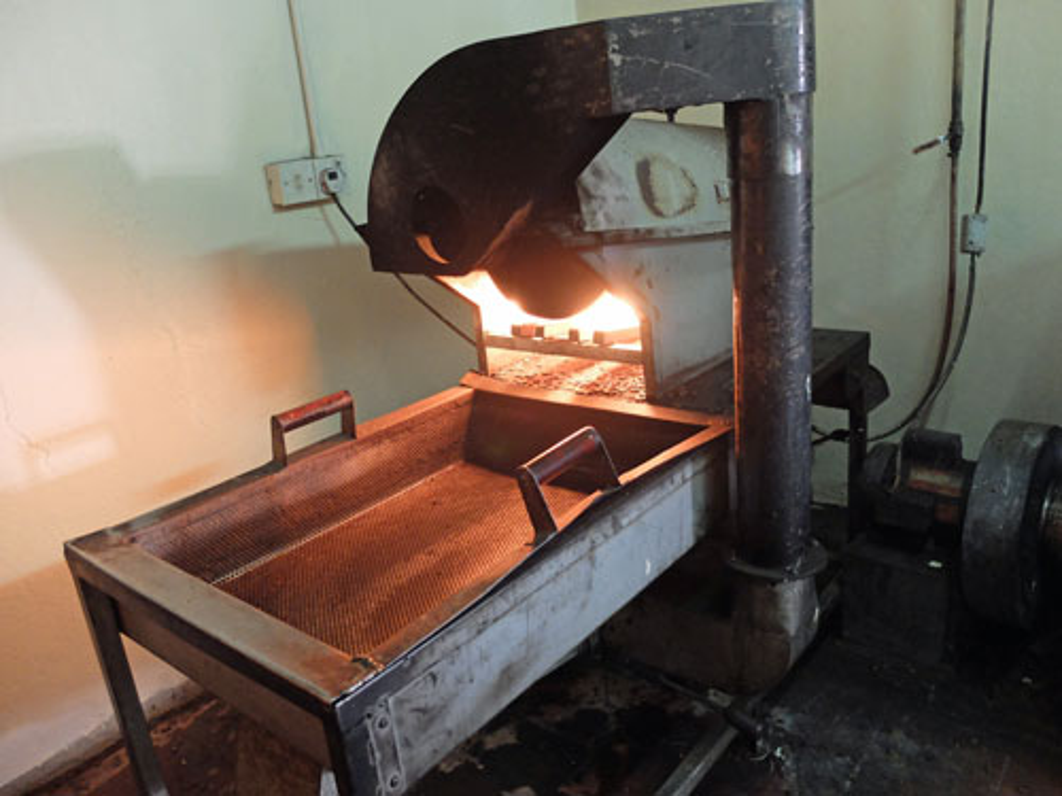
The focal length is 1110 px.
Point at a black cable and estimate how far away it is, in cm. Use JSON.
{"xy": [408, 285], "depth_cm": 229.8}
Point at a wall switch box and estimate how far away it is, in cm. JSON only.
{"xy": [304, 179], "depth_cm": 206.9}
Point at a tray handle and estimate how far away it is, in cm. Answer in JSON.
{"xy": [557, 470], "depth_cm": 134.3}
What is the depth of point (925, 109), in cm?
222.5
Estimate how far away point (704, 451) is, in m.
1.601
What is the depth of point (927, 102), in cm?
221.9
